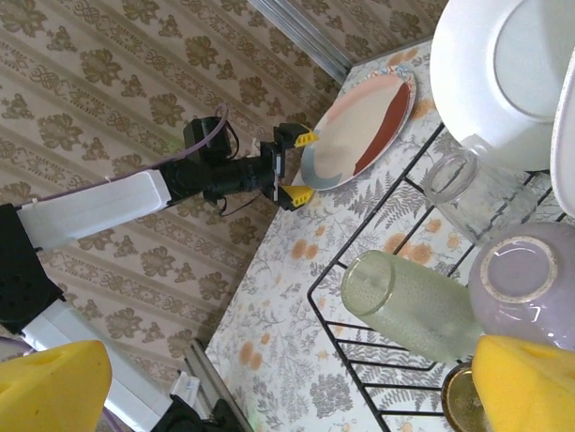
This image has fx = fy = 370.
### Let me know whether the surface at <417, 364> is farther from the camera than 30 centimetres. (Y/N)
Y

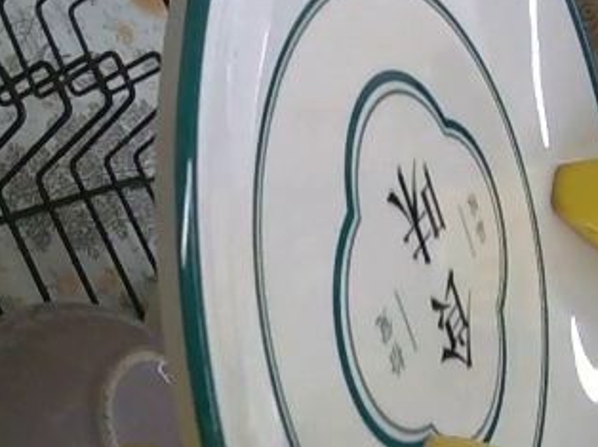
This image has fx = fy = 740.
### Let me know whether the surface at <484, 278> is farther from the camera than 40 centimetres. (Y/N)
N

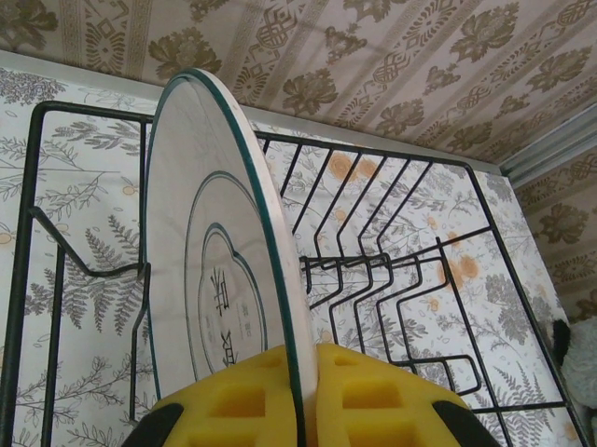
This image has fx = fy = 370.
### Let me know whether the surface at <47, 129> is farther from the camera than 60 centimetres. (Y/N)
N

